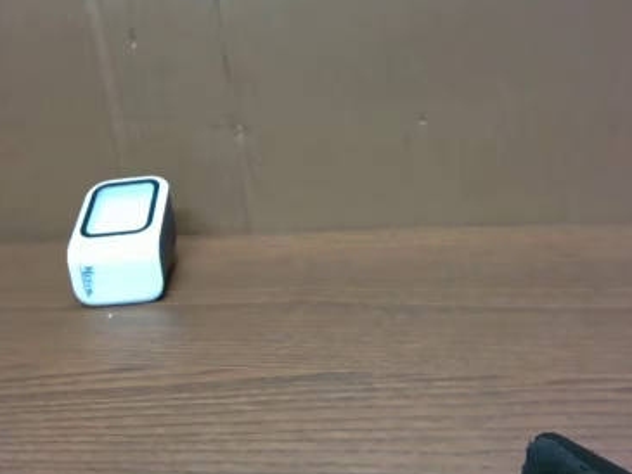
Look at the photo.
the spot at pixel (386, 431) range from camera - 34.7 cm
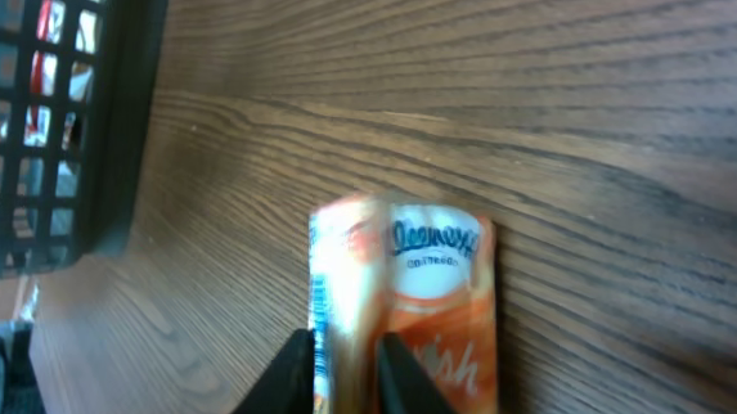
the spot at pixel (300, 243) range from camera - 19.7 cm
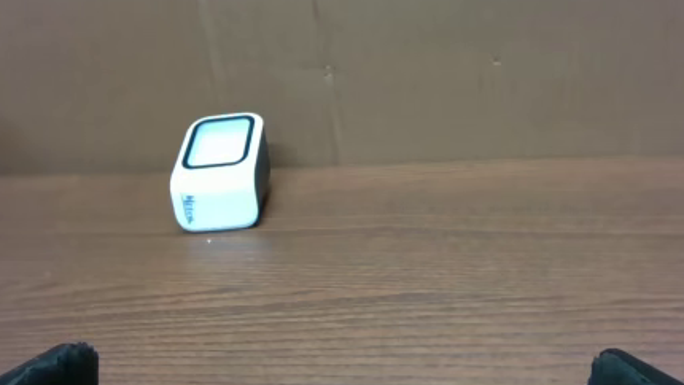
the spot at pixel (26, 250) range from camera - 55.4 cm
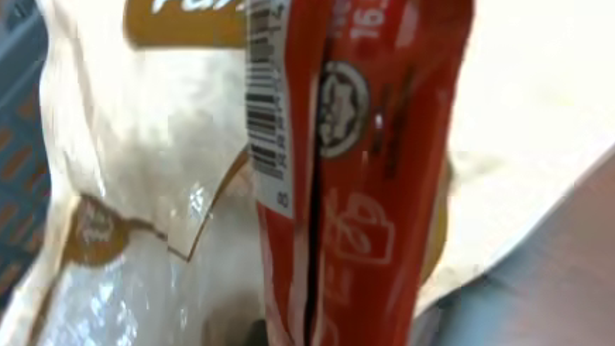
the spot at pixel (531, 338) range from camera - 47.4 cm
